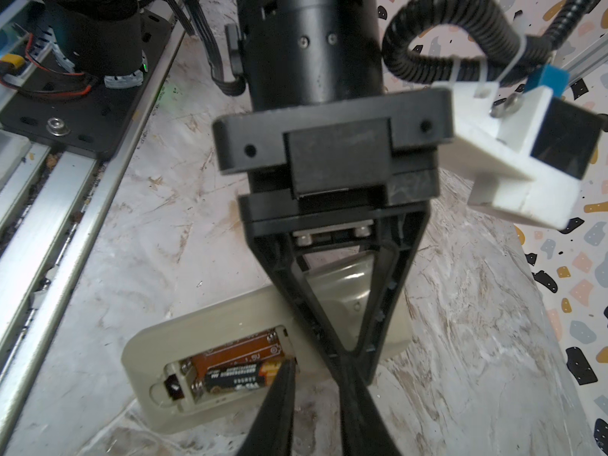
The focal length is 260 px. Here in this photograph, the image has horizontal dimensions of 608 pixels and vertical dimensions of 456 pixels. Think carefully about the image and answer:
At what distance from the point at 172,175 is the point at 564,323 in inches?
28.26

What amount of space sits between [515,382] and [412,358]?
0.671ft

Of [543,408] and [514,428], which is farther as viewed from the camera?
[543,408]

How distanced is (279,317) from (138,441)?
0.477ft

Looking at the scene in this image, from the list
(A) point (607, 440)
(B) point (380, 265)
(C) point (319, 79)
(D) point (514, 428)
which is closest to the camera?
(C) point (319, 79)

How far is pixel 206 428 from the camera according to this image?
0.624 ft

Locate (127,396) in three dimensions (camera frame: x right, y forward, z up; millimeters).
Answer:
(-118, 180, -106)

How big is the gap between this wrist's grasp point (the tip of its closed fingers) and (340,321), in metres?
0.024

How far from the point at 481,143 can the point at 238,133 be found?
0.288ft

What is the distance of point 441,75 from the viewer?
10.5 cm

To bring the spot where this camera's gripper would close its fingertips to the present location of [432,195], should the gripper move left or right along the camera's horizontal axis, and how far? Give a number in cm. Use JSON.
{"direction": "right", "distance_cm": 3.6}

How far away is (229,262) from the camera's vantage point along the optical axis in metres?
0.246

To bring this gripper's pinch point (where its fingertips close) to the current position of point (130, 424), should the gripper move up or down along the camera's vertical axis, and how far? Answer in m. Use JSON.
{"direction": "down", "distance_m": 0.071}

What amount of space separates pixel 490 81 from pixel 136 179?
0.267 meters

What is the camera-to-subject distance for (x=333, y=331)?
10.7 centimetres

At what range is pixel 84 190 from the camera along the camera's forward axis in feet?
0.718

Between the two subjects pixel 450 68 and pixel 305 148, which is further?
pixel 450 68

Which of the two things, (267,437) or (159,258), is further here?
(159,258)

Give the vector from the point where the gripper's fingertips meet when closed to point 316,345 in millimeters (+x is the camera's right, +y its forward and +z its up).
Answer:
(1, 13, 4)

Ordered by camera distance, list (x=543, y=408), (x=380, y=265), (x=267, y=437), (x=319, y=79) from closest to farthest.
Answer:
(x=267, y=437) < (x=319, y=79) < (x=380, y=265) < (x=543, y=408)

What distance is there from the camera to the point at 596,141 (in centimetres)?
9.8

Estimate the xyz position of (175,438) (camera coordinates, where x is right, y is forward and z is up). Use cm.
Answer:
(-8.7, 18.1, -13.4)

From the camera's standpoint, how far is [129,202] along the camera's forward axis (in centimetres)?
22.9

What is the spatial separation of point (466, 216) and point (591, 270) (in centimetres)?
25.7

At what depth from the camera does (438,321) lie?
33.5 centimetres

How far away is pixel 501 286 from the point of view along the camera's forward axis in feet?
1.438

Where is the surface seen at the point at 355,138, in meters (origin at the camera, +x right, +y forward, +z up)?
(0.013, 0.065, 0.021)
